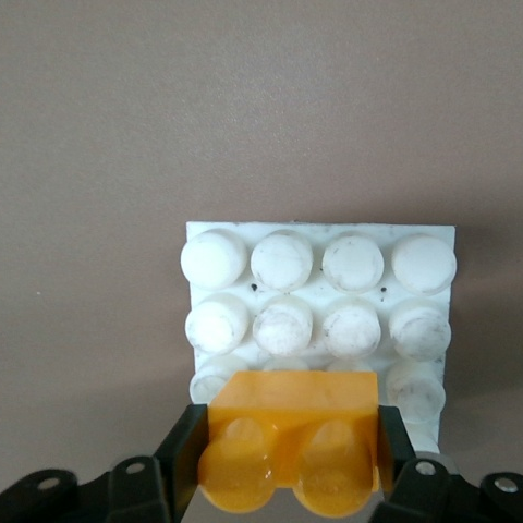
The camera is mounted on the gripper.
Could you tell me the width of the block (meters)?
0.056
